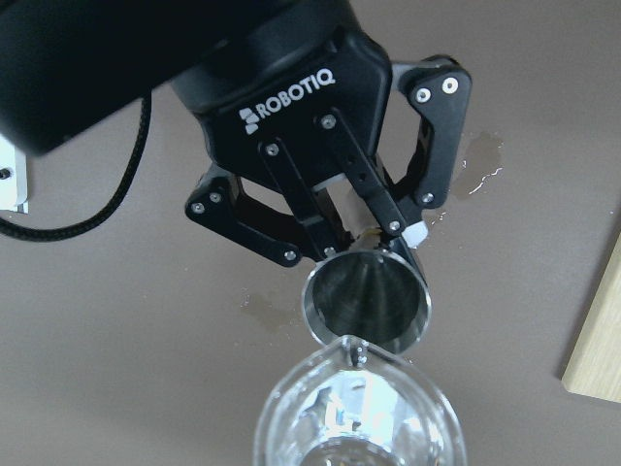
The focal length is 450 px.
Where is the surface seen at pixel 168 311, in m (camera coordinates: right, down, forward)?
(-0.157, 0.087, 0.492)

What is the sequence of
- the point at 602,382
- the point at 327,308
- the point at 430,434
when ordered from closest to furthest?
the point at 430,434 < the point at 327,308 < the point at 602,382

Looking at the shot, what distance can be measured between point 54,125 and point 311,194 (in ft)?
0.335

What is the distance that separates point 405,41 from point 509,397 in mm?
367

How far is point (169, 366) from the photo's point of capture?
20.20 inches

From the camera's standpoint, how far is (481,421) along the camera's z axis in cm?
47.8

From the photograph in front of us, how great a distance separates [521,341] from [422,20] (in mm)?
316

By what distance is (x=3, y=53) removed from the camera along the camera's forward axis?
0.121 meters

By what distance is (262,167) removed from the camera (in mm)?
198

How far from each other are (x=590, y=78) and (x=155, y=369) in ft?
1.710

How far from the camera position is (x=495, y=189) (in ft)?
1.334

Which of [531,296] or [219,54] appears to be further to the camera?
[531,296]

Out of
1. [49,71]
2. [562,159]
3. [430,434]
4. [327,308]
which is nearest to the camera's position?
[49,71]

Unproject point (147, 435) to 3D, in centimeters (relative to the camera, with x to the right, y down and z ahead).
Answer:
(-20.1, 24.9, 54.7)

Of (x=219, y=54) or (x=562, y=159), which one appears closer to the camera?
(x=219, y=54)

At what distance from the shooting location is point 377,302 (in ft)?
0.704

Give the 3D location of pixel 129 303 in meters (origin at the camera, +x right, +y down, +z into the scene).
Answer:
(-0.201, 0.079, 0.496)

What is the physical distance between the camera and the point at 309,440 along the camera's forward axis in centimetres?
14.7

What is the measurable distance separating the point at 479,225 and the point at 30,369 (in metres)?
0.542

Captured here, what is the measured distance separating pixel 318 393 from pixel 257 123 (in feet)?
0.360

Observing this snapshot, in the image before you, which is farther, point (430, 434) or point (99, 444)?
point (99, 444)

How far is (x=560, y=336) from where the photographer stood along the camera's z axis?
17.25 inches

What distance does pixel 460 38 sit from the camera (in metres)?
0.375
